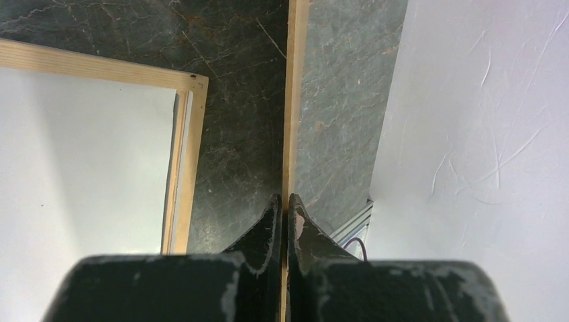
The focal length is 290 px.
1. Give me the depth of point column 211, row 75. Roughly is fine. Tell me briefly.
The depth is 29 cm.
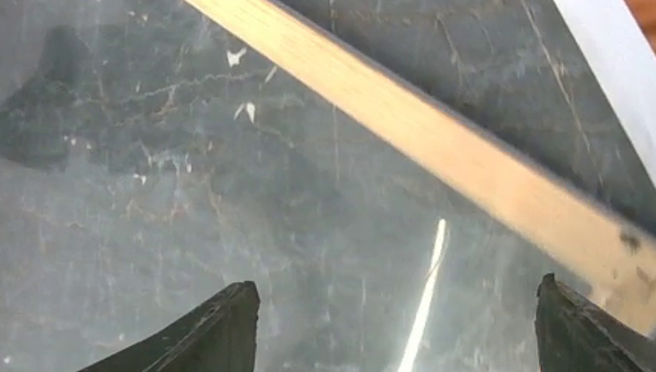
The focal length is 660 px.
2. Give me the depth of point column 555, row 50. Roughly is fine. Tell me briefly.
The depth is 19 cm.
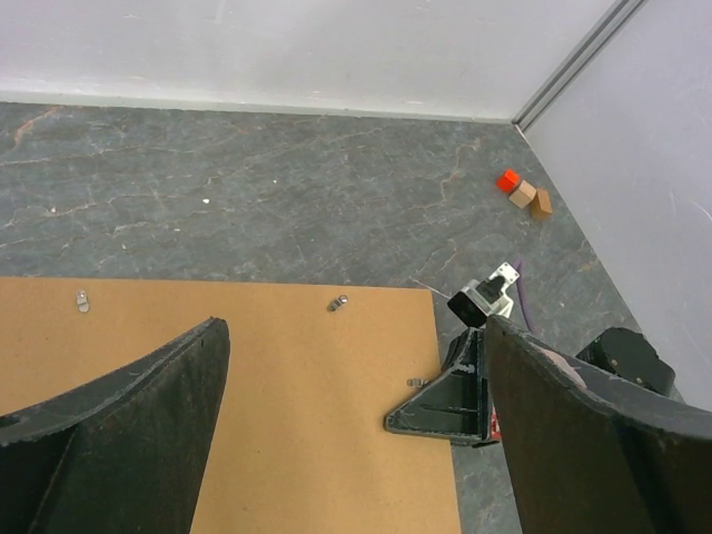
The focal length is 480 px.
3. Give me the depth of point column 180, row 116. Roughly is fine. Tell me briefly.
The depth is 63 cm.
